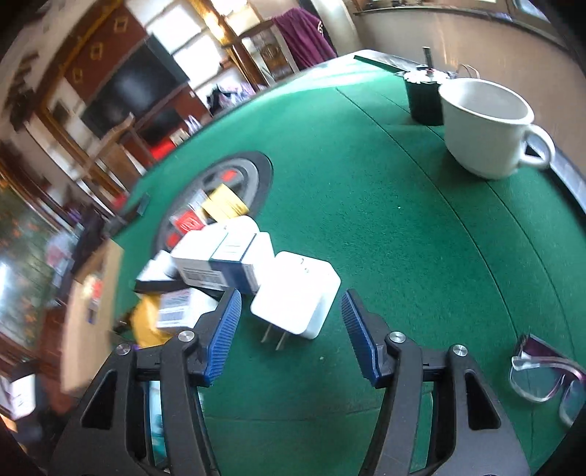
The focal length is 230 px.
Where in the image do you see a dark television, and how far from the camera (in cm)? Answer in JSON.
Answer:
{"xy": [135, 87], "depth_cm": 137.7}

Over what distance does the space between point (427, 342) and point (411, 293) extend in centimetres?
3.5

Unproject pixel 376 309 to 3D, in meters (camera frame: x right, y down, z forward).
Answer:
(0.058, 0.047, 0.138)

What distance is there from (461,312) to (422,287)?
3.3cm

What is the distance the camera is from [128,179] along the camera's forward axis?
0.851 metres

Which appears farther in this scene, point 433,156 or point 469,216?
point 433,156

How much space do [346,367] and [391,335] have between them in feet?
0.228

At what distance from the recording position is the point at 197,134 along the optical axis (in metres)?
0.592

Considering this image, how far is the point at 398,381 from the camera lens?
51 millimetres

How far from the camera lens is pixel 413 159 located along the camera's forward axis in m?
0.191

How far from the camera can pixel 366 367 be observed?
6.8 cm

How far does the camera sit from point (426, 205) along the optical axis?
159mm

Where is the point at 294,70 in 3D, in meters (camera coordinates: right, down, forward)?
(0.023, -0.886, 0.946)

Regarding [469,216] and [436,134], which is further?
[436,134]

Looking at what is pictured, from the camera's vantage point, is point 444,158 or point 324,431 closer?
point 324,431

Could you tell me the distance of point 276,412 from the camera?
124 mm

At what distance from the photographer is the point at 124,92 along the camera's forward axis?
1.370 metres

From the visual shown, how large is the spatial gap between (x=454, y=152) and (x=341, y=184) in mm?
118
